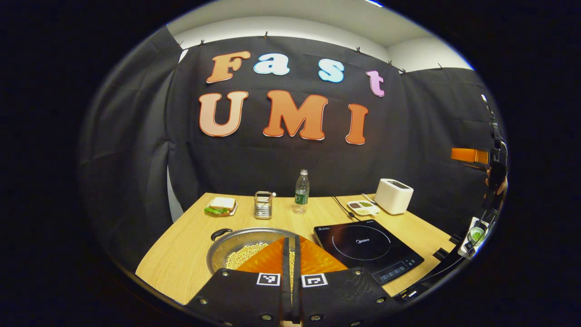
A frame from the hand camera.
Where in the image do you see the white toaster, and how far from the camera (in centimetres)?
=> x=394, y=195, 57.0 centimeters
